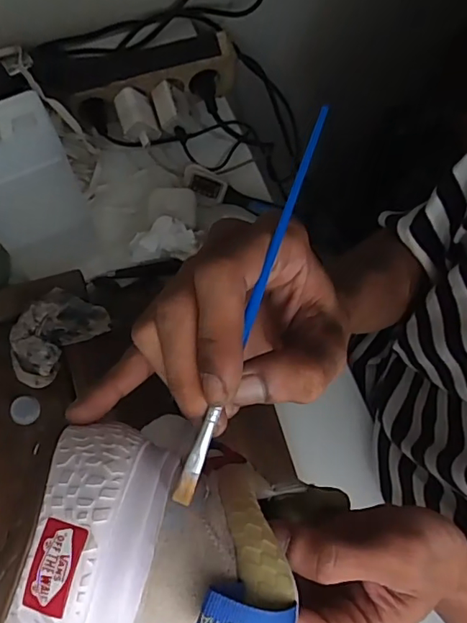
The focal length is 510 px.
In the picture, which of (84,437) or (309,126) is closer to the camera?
(84,437)

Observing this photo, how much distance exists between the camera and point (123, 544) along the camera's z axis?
0.561 ft

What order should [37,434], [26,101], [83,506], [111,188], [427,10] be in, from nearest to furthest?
[83,506] < [26,101] < [37,434] < [111,188] < [427,10]

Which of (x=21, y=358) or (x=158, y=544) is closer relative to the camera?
(x=158, y=544)

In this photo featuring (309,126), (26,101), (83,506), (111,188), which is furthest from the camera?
(309,126)

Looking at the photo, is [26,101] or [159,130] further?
[159,130]

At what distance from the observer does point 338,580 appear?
0.20 meters

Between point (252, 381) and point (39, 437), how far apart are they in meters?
0.35

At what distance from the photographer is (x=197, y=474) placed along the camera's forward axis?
0.633 ft

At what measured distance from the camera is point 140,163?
0.61 m

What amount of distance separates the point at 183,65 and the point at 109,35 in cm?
14.7

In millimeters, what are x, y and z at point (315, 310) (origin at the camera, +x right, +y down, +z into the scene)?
(36, 0, 229)

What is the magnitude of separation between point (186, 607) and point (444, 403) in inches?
11.06

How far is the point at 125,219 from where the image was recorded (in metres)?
0.59

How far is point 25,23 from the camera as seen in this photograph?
0.65 metres

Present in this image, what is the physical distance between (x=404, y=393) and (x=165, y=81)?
427 millimetres

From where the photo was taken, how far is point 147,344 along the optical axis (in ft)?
0.68

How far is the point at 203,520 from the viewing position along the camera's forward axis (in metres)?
0.19

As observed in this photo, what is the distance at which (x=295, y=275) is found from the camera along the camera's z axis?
0.728 ft

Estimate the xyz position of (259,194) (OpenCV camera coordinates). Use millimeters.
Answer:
(29, -133, 607)

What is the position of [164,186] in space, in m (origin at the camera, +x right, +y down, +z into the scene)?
(-0.081, -0.143, 0.606)

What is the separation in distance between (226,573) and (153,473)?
4.6 centimetres

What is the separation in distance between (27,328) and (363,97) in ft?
2.77
